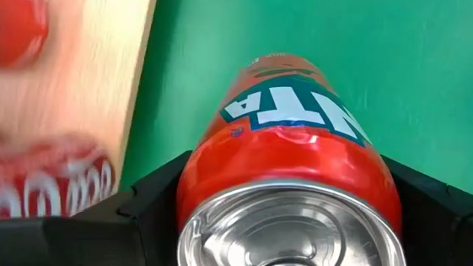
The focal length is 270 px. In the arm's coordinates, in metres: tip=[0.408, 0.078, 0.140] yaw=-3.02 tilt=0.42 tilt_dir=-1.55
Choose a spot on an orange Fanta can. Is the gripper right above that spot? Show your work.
Orange Fanta can: pixel (290, 138)
Where the gripper would land: (280, 164)
Gap right in the picture ≈ -0.004 m
Gap up in the picture ≈ 0.011 m
Picture right, in the arm's axes = (cos(yaw), sin(yaw)) = (cos(-3.02), sin(-3.02)) = (-0.993, -0.121)
Picture up, in the arm's axes = (-sin(yaw), cos(yaw)) = (0.121, -0.993)
Move = gap right · picture right + gap up · picture up = -0.004 · (-0.993, -0.121) + 0.011 · (0.121, -0.993) = (0.005, -0.010) m
Goal = tip + move = (0.408, 0.078) + (0.005, -0.010) = (0.413, 0.068) m
Length of the move = √(0.005² + (-0.010)²) = 0.011 m
Lined up (within 0.02 m)? 0.011 < 0.02, so yes
